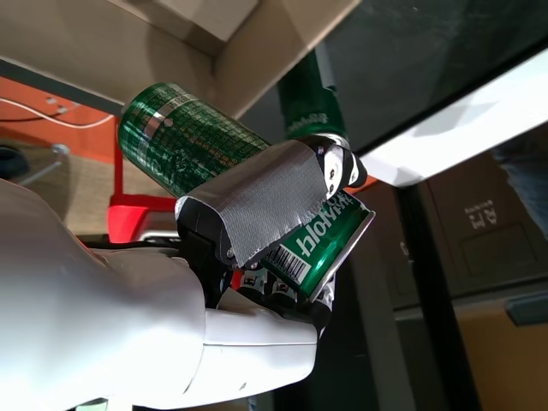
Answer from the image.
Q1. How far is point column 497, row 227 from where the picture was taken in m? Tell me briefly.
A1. 1.49 meters, roughly.

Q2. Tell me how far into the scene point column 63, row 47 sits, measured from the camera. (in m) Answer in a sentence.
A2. That's 0.24 meters.

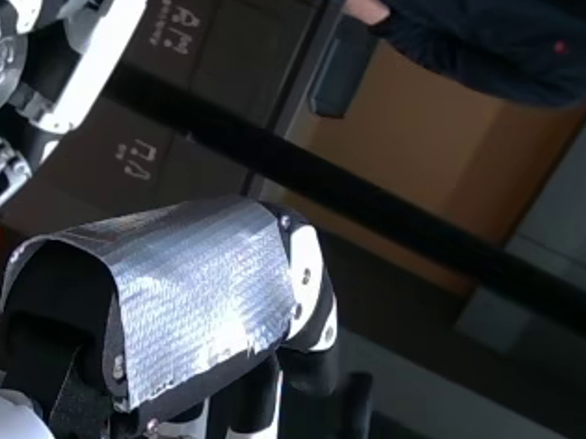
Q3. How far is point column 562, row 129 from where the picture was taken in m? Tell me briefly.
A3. 2.14 meters, roughly.

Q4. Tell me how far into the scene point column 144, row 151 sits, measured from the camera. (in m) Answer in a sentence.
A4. That's 2.15 meters.

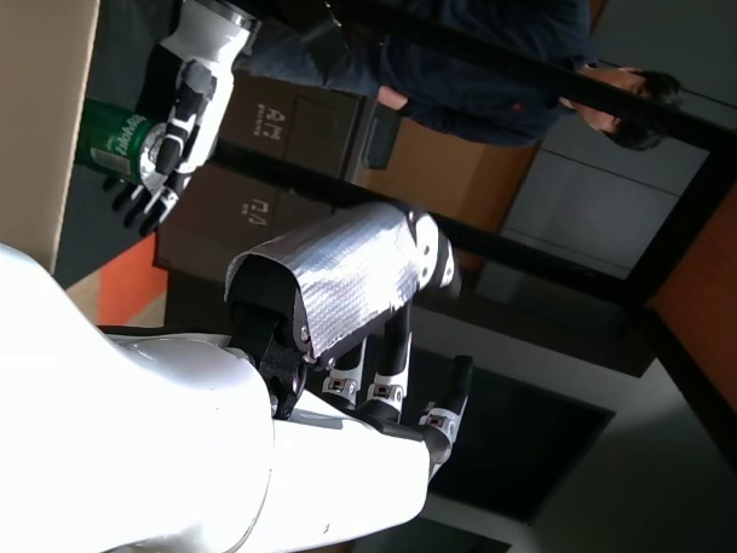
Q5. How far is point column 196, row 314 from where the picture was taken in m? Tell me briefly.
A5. 3.07 meters, roughly.

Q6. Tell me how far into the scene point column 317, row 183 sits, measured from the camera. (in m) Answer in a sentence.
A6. That's 0.76 meters.

